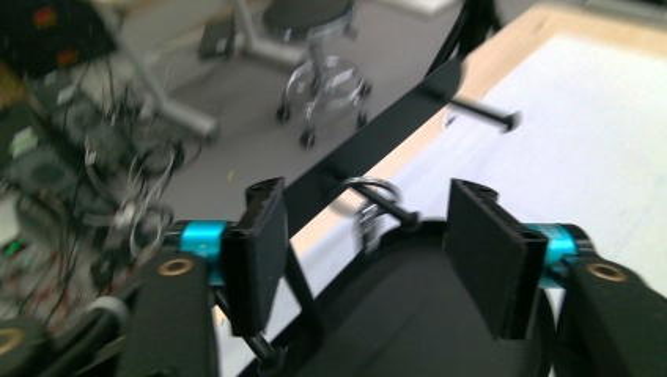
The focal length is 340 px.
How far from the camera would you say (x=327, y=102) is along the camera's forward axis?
4.894ft

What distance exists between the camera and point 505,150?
38.0cm

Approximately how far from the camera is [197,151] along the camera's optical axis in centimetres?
147.7

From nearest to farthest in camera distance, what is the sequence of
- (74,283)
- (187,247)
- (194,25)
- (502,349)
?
1. (187,247)
2. (502,349)
3. (74,283)
4. (194,25)

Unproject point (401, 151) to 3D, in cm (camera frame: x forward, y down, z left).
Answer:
(40.2, -4.3, -8.0)

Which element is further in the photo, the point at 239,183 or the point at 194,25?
the point at 194,25

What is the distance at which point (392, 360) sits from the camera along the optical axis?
0.265 m

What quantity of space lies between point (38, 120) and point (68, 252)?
465 millimetres

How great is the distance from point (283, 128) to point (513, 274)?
146.9cm

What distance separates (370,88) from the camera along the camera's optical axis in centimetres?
152.1

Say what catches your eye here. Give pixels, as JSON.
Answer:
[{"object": "small metal clip", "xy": [370, 208]}]

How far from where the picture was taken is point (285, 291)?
310 mm

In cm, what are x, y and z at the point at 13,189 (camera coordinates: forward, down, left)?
(105.4, 0.3, 99.7)

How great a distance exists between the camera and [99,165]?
52.73 inches

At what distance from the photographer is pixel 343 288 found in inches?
11.81

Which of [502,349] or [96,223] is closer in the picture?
[502,349]

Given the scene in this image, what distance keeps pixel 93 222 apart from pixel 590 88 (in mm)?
1471

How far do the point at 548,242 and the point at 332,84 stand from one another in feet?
5.138
